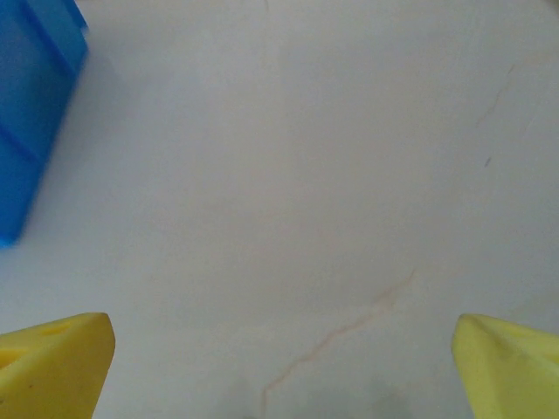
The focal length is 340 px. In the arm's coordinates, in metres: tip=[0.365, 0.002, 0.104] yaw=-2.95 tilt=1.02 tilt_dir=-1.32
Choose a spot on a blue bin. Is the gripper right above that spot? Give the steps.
Blue bin: pixel (44, 48)
Going straight down, the gripper lands at: (298, 370)
Offset right in the image ≈ -0.178 m
Offset up in the image ≈ 0.210 m
Image right, in the arm's axes = (cos(yaw), sin(yaw)) = (cos(-2.95), sin(-2.95)) = (-0.982, -0.190)
Image up, in the arm's axes = (-sin(yaw), cos(yaw)) = (0.190, -0.982)
Move = offset right · image right + offset up · image up = -0.178 · (-0.982, -0.190) + 0.210 · (0.190, -0.982) = (0.215, -0.172) m
New position = tip + move = (0.365, 0.002) + (0.215, -0.172) = (0.580, -0.170) m
Length of the move = √(0.215² + (-0.172)²) = 0.275 m
Lined up (within 0.02 m)? 0.275 ≥ 0.02, so no
